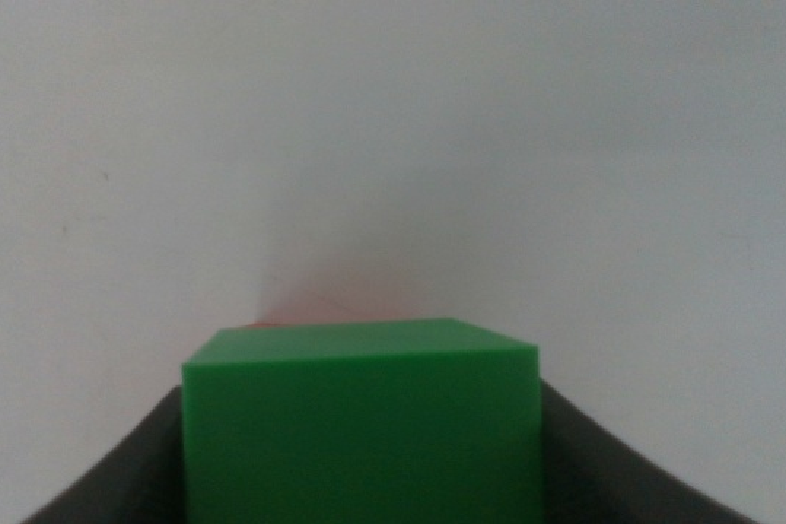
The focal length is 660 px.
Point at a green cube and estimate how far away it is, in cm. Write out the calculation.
Pixel: (362, 422)
Endpoints: (184, 422), (540, 422)
Size in pixels = 540 - 184 = 356 px
Physical size ≈ 5.2 cm
Distance = focal length * physical size / size in pixels = 660 * 5.2 / 356 = 9.6 cm
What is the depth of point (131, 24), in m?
0.199
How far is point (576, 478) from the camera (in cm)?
8.8
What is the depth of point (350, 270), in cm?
19.6
